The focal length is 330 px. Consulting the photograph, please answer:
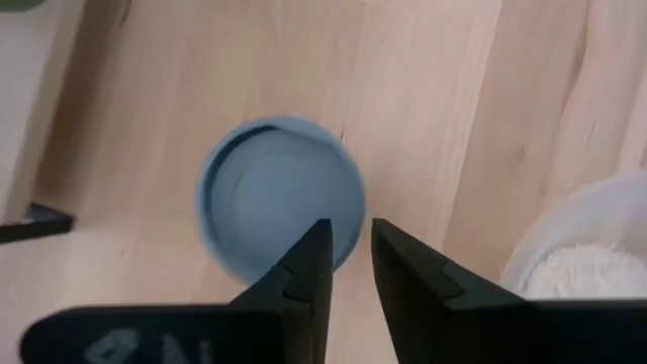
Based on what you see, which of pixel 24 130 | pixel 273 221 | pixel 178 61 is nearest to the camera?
pixel 273 221

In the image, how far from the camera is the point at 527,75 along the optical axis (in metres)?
0.191

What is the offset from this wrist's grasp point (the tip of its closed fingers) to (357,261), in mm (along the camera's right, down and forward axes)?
(10, 29, 89)

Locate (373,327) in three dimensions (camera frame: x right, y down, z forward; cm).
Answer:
(3.0, 8.7, 19.7)

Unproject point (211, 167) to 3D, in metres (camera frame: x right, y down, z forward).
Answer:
(-0.042, -0.005, 0.124)

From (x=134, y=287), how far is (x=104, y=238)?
39 millimetres

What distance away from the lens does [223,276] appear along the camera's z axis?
208 mm

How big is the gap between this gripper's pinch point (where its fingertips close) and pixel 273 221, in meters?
0.033

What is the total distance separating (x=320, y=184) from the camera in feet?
0.400

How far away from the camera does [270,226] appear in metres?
0.124

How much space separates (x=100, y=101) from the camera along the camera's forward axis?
22.0 cm

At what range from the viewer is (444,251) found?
0.193 meters

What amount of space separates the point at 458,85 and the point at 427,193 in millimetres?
67

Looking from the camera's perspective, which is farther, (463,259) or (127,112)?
(127,112)

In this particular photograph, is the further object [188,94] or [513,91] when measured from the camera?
[188,94]

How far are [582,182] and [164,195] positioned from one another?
0.252 m

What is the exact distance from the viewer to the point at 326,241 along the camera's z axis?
8.7 cm

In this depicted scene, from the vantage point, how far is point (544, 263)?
0.170m

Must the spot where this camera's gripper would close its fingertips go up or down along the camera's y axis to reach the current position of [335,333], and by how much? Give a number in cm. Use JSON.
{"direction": "down", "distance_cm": 7.3}

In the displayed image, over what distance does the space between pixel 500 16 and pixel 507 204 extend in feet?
0.364

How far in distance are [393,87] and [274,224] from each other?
0.121 m

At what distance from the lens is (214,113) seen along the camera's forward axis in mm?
211

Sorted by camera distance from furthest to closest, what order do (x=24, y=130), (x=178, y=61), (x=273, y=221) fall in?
1. (x=178, y=61)
2. (x=24, y=130)
3. (x=273, y=221)

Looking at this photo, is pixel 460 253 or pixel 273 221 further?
pixel 460 253

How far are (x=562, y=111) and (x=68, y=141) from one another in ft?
1.028

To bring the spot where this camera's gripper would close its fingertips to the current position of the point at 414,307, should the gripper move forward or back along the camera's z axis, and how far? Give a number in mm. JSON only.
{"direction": "back", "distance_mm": 37}

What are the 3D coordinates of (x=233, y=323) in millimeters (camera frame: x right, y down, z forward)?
(-9, 14, 34)
